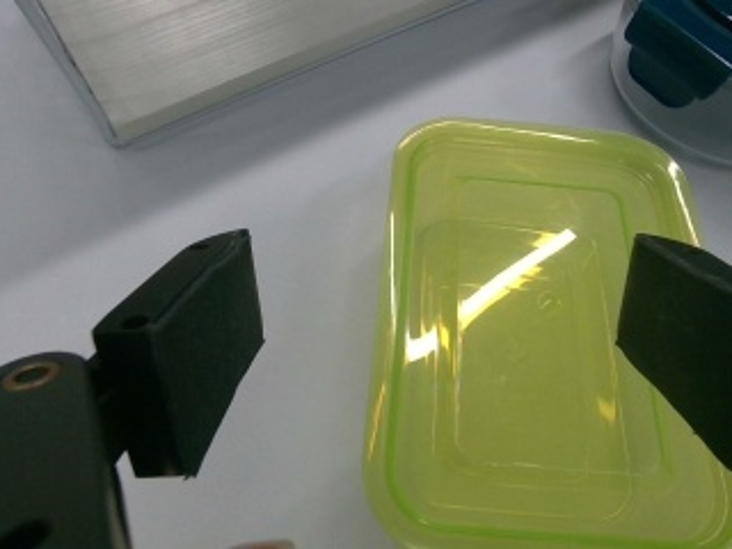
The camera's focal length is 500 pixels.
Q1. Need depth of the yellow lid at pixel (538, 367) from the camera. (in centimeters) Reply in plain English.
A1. The estimated depth of the yellow lid at pixel (538, 367) from the camera is 14.9 cm.

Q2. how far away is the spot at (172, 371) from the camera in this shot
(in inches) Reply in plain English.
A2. The distance between the lens and the spot at (172, 371) is 3.0 in.

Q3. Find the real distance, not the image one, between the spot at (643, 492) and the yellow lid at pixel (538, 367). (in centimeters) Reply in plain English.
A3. The distance separating the spot at (643, 492) and the yellow lid at pixel (538, 367) is roughly 4.4 cm.

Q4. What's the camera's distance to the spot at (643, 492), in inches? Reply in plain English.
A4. The distance from the camera to the spot at (643, 492) is 5.1 in.

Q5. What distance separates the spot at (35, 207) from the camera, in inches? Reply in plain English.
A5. Looking through the camera, the spot at (35, 207) is about 9.4 in away.

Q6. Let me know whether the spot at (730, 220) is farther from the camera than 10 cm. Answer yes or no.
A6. yes

